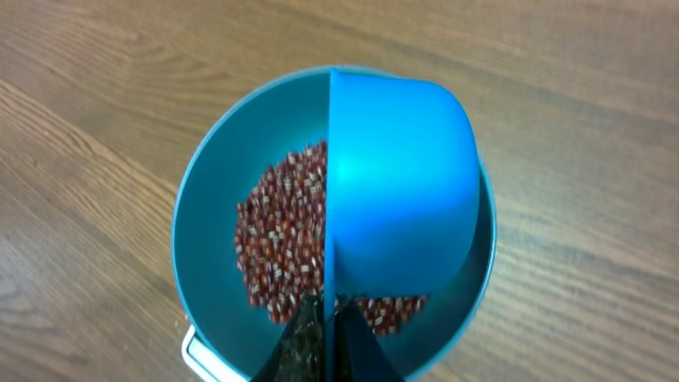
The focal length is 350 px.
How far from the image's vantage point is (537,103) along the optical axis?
262mm

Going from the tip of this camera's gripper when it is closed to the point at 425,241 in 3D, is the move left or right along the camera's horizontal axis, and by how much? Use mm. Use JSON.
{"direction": "right", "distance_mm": 25}

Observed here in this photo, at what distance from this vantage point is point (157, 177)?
1.071ft

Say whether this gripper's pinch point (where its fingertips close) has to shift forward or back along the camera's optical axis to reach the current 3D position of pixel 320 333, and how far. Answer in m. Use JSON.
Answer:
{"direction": "back", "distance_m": 0.024}

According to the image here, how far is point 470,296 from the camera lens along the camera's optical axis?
0.153m

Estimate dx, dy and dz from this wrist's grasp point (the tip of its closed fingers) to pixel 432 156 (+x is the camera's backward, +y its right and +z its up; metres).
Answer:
(0.000, 0.027, 0.044)

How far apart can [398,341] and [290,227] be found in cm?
9.5

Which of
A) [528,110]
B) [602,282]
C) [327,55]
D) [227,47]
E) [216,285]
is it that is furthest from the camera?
[227,47]

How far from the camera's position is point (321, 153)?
0.233 meters

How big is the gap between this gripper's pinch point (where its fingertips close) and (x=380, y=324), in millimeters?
114

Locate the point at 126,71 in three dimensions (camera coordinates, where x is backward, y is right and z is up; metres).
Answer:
(-0.371, -0.228, 0.128)

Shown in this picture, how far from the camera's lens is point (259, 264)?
0.219 meters

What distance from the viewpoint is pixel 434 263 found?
0.332 feet

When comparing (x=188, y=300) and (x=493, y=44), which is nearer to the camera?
(x=188, y=300)

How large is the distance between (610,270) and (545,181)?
0.069 meters

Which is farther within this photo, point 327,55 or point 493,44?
point 327,55

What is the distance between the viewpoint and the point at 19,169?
0.372m

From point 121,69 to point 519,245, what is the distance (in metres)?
0.424

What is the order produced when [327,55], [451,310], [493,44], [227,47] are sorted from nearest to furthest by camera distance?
[451,310]
[493,44]
[327,55]
[227,47]

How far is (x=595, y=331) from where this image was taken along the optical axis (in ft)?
0.714

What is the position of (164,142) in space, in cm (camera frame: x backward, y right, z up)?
(-33.5, -16.8, 4.5)

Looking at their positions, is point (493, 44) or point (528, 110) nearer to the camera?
point (528, 110)

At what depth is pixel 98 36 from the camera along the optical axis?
0.396 metres

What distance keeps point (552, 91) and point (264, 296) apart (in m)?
0.258

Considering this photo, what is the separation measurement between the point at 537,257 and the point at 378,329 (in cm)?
12.5

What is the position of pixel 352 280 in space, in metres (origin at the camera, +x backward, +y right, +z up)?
(-0.101, 0.005, -0.027)

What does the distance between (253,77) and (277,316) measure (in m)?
0.225
